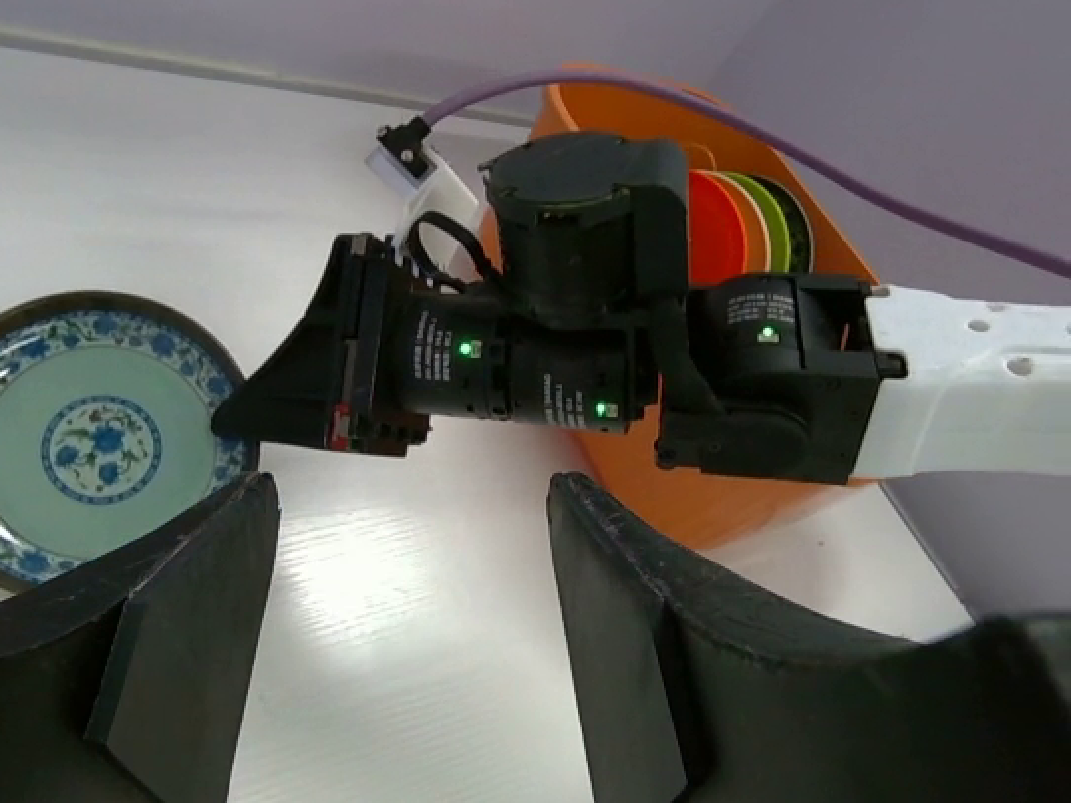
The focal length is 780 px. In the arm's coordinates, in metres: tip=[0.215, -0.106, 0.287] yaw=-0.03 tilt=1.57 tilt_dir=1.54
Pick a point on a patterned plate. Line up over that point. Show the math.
Patterned plate: at (62, 428)
Spot straight below the gripper: (156, 787)
Offset right in the picture ≈ -0.083 m
Offset up in the picture ≈ 0.146 m
Picture right, in the arm's axes = (cos(yaw), sin(yaw)) = (cos(-0.03), sin(-0.03)) = (1.000, -0.030)
Picture up, in the arm's axes = (-sin(yaw), cos(yaw)) = (0.030, 1.000)
Move = offset right * picture right + offset up * picture up = -0.083 * (1.000, -0.030) + 0.146 * (0.030, 1.000) = (-0.079, 0.148) m
Goal = tip + move = (0.215, -0.106) + (-0.079, 0.148) = (0.136, 0.042) m
Length of the move = sqrt((-0.079)^2 + 0.148^2) = 0.168 m
Lined up already (within 0.02 m)? 0.168 >= 0.02, so no
